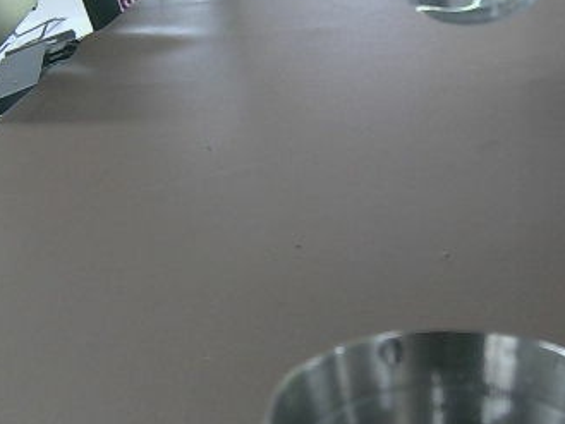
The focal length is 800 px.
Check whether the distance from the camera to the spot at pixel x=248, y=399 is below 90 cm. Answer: Yes.
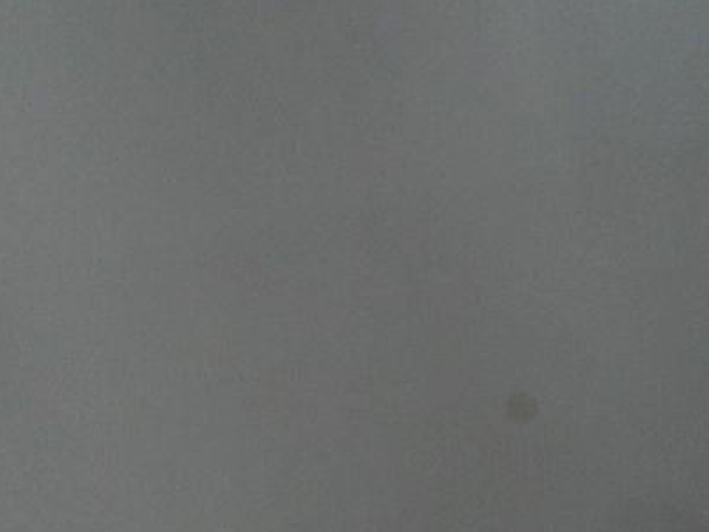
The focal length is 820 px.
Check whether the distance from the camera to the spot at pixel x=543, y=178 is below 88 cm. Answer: Yes.
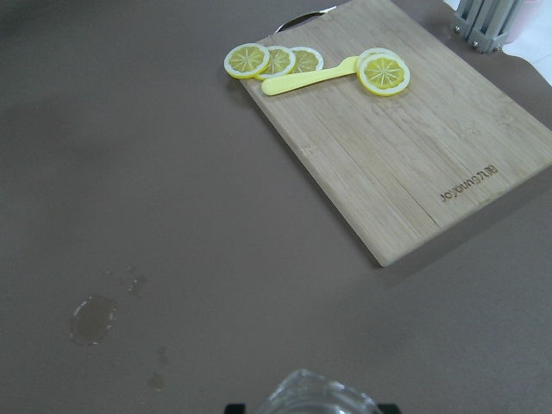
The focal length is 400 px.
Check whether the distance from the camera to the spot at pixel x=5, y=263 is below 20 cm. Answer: No.
